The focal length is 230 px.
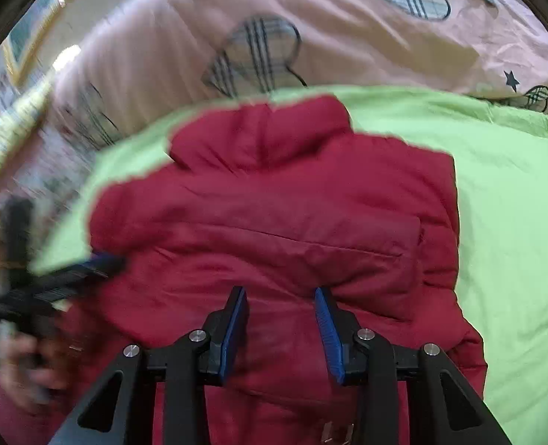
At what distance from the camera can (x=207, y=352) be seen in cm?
6.4

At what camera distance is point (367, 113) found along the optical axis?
0.289 meters

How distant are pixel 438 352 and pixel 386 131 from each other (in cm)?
27.5

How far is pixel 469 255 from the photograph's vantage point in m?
0.140

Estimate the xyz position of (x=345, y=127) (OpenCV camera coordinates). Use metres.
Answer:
(0.076, -0.103, 0.222)

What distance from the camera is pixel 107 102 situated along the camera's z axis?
1.192 ft

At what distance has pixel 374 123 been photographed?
0.271 metres

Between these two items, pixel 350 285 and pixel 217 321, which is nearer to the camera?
pixel 217 321

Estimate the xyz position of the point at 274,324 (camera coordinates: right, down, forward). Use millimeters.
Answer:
(0, 51, 108)

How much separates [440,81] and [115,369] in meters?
0.472

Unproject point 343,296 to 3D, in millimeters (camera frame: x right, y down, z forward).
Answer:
(35, 38, 108)

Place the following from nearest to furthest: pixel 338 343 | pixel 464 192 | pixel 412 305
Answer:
pixel 338 343, pixel 412 305, pixel 464 192

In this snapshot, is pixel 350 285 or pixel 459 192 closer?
pixel 350 285

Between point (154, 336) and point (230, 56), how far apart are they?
388mm

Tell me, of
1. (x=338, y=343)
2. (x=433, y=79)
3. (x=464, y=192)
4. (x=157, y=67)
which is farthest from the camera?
(x=157, y=67)

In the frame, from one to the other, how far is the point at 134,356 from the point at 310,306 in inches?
3.44

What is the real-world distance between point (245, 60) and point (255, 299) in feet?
1.177

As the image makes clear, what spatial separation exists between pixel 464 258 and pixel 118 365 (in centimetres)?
23.1

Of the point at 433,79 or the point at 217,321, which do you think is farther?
the point at 433,79

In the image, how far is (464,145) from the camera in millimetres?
210

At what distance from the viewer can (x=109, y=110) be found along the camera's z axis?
383mm

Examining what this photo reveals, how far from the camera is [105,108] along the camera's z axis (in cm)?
37.6

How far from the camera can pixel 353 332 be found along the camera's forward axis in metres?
0.072
